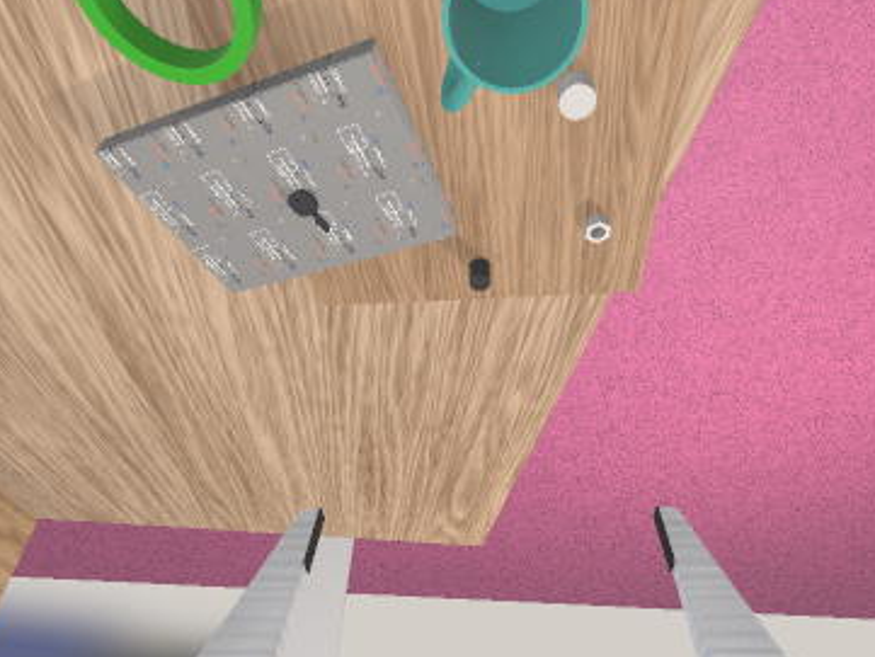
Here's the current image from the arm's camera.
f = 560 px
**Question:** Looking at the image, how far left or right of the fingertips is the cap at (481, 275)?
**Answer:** 0.3 cm left

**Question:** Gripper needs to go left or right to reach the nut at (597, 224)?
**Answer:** right

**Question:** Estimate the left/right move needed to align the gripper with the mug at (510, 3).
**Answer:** 1.4 cm right

